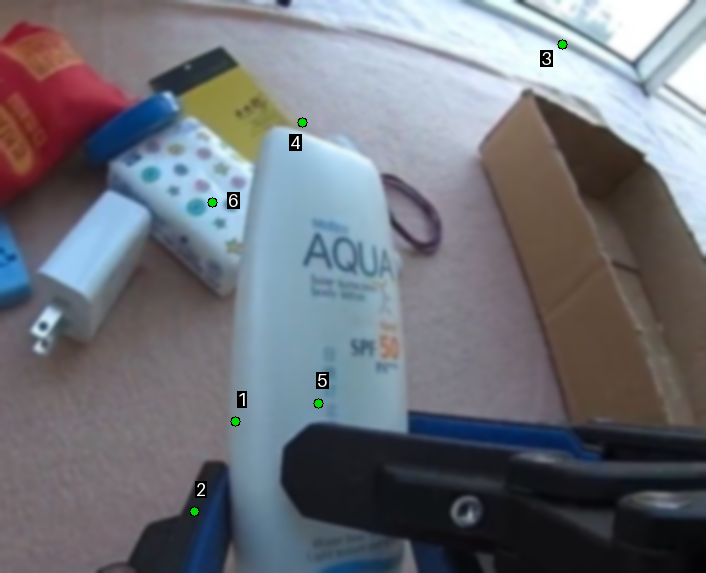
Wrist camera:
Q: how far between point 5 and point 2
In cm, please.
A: 3.4 cm or so.
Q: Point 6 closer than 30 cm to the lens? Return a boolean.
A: true
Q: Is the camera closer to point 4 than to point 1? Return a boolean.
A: false
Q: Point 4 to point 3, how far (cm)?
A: ~66.5 cm
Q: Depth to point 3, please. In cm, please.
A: I'd say 77.1 cm.
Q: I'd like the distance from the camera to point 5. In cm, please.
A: About 10.7 cm from the camera.
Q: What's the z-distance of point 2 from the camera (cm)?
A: Close to 9.2 cm.
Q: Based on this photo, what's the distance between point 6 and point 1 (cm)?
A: 12.9 cm
